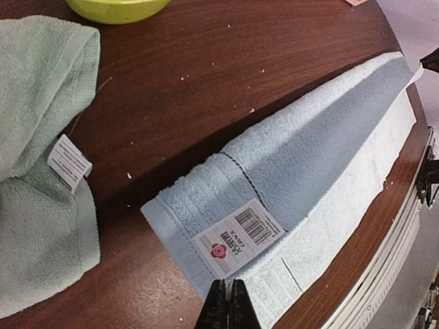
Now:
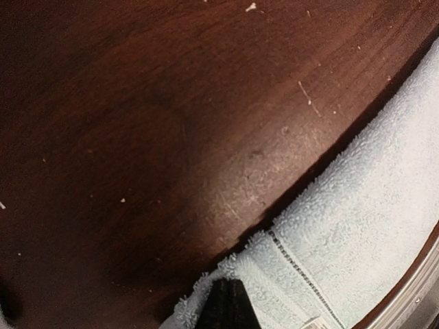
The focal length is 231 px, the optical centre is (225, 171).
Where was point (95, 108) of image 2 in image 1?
[191, 142]
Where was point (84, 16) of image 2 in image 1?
[189, 102]
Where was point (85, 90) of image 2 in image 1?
[188, 134]
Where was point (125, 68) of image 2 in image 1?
[205, 129]
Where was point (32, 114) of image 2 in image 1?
[161, 137]
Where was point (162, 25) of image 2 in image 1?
[219, 114]
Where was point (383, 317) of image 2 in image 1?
[339, 315]
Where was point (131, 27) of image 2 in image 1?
[207, 113]
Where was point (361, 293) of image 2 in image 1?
[313, 275]
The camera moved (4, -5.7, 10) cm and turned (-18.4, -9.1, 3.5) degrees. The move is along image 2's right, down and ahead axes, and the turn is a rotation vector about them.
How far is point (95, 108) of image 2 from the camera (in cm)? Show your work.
Same point in image 1: (191, 142)
Lens distortion: too large to triangulate
Depth ≈ 6.5 cm
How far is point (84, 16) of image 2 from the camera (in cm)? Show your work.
Same point in image 1: (189, 102)
Lens distortion: too large to triangulate
Depth ≈ 5.6 cm
